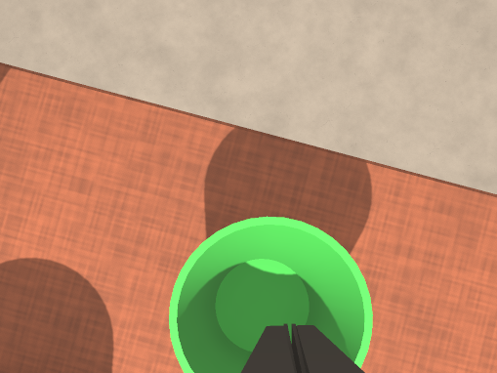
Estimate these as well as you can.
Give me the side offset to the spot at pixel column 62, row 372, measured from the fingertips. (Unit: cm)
9.7cm left.
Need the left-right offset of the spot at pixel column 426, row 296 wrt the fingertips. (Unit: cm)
8.8cm right.
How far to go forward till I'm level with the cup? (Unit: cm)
18.2cm.
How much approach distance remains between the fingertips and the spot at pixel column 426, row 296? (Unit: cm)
18.5cm.
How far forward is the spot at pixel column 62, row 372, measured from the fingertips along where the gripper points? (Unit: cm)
17.2cm.
